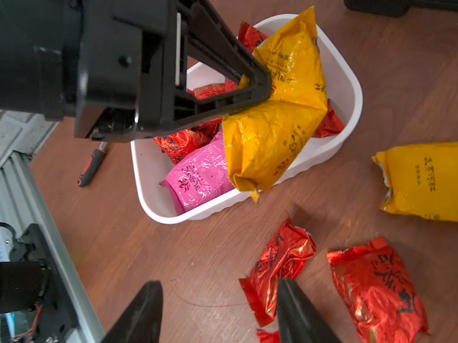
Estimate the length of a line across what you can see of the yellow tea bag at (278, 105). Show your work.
Actual span ≈ 10.3 cm
Edges: (240, 190), (316, 25)
Apparent span = √((316 − 240)² + (190 − 25)²) = 182 px
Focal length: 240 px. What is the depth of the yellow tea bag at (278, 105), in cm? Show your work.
Distance from the camera = focal length × actual span ÷ apparent span = 240 × 10.3 ÷ 182 = 13.6 cm
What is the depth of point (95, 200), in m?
0.393
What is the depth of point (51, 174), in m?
0.464
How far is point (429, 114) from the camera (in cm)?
23.5
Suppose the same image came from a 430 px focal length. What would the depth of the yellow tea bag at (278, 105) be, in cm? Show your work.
Distance from the camera = focal length × actual span ÷ apparent span = 430 × 10.3 ÷ 182 = 24.3 cm
